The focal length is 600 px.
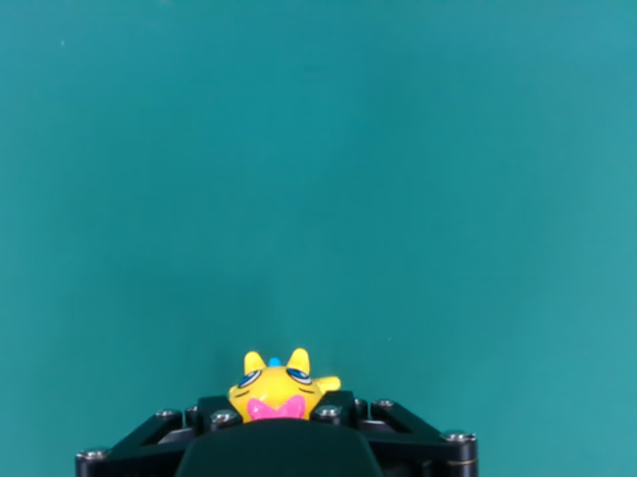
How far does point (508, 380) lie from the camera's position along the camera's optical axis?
0.312 m

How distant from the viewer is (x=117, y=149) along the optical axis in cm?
31.9

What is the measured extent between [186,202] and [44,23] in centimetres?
12.7

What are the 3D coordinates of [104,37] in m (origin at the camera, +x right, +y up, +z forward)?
(-0.117, 0.110, 0.325)

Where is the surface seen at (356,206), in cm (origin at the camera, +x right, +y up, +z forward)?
(2.0, 1.7, 31.9)

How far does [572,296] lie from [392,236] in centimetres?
9.7

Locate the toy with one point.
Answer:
(275, 388)

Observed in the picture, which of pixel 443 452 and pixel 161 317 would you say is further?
pixel 161 317

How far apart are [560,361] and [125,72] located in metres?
0.274

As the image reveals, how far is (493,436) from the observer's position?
309 millimetres

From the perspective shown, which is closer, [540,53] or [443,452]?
[443,452]

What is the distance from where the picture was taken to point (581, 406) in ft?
1.023

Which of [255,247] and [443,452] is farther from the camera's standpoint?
[255,247]

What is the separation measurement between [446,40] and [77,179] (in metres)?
0.211

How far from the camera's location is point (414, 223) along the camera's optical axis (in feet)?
1.049

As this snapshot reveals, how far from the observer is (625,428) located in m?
0.311

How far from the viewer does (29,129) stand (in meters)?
0.319

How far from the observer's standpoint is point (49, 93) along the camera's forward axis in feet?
1.054
